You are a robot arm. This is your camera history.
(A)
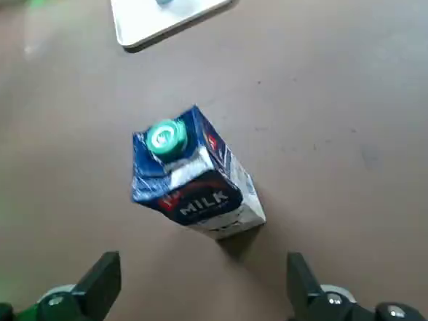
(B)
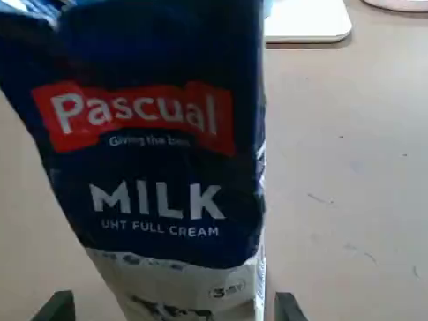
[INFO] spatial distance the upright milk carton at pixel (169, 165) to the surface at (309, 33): 0.459 meters
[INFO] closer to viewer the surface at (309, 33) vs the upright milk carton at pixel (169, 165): The upright milk carton at pixel (169, 165)
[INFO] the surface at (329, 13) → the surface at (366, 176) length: 0.342 meters
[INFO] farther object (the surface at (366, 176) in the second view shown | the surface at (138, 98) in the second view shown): The surface at (366, 176) in the second view shown
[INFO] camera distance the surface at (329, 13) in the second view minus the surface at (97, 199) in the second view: 0.432 meters
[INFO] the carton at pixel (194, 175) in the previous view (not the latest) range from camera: 0.201 meters
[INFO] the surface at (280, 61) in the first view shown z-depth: 0.459 meters
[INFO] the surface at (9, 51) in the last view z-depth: 0.076 meters
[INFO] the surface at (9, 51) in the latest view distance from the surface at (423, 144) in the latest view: 0.345 meters
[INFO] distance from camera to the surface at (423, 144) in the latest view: 0.324 meters
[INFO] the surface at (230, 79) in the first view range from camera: 0.475 meters
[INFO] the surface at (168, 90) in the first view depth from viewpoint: 0.508 meters
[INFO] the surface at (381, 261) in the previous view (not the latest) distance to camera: 0.311 meters
